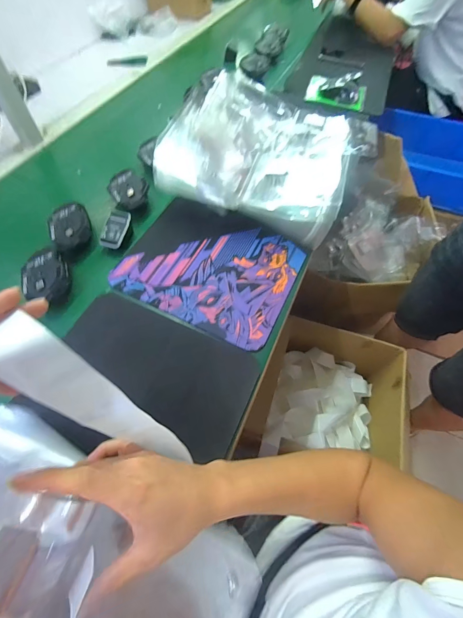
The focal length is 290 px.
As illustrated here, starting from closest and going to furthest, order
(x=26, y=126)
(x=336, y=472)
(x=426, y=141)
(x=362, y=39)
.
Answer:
1. (x=336, y=472)
2. (x=26, y=126)
3. (x=362, y=39)
4. (x=426, y=141)

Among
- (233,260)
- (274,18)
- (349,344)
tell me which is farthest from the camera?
(274,18)

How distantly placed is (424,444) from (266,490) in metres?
1.028

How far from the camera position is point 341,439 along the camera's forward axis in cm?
78.0

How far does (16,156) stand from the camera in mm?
689

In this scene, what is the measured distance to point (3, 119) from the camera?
659 millimetres

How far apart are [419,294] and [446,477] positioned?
746mm

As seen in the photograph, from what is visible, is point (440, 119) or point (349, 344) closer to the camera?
point (349, 344)

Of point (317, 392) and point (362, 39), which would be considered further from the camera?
point (362, 39)

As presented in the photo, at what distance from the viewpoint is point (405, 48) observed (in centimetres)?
117.6

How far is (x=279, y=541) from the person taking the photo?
0.403 meters

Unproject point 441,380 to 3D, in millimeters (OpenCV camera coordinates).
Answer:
(490, 168, 682)

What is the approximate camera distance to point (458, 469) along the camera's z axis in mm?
1022

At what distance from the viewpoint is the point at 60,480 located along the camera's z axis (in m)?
0.216

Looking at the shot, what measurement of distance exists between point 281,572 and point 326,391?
0.533 meters

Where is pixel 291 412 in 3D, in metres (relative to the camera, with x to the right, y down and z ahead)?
(0.159, 0.274, 0.774)

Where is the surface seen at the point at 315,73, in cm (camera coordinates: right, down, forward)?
(26.3, -73.7, 91.6)

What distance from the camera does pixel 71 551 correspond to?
248mm

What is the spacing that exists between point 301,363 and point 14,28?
132.5 cm

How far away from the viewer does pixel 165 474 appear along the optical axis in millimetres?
261

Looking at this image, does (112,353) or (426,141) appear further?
(426,141)

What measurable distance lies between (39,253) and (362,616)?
614mm

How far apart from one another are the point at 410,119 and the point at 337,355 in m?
1.078
